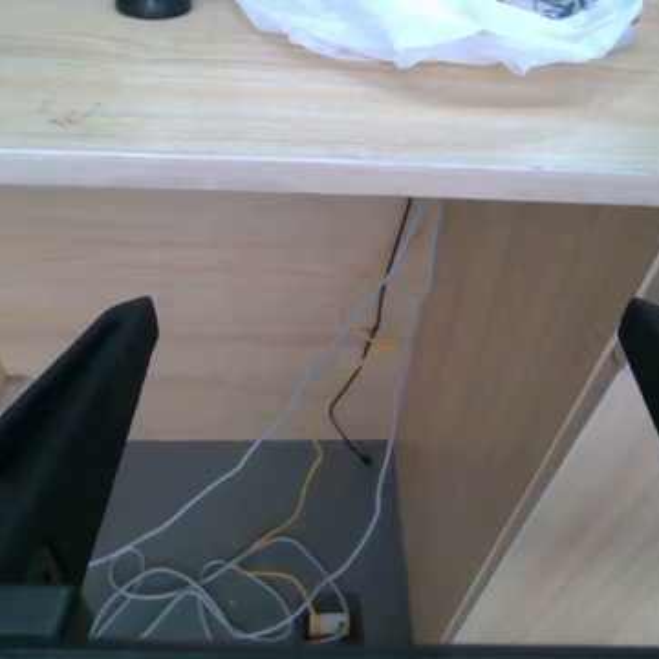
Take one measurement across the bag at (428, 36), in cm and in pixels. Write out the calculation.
True span ≈ 20.9 cm
Opposite edges: (288, 36), (626, 36)
Span in the image = 626 − 288 = 338 px
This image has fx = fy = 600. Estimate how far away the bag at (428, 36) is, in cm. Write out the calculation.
Distance = focal length × true span ÷ span in the image = 600 × 20.9 ÷ 338 = 37.1 cm
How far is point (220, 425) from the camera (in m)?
1.252
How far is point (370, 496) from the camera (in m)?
1.214
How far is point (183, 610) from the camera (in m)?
1.078
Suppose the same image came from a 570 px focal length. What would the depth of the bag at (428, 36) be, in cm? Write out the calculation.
Distance = focal length × true span ÷ span in the image = 570 × 20.9 ÷ 338 = 35.2 cm
